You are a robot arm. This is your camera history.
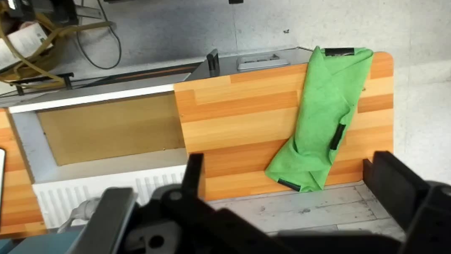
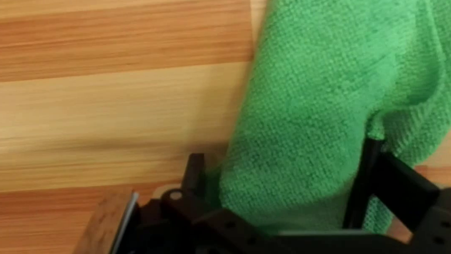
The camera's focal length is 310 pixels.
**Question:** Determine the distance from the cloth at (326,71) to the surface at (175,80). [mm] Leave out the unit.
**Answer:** 81

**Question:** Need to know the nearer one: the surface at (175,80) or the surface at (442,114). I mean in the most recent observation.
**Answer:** surface at (442,114)

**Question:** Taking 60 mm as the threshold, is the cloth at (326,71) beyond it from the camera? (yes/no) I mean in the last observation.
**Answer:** yes

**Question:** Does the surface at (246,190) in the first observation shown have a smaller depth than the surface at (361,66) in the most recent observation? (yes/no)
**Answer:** no

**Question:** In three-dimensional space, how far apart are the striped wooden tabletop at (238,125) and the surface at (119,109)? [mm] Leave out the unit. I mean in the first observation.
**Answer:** 277

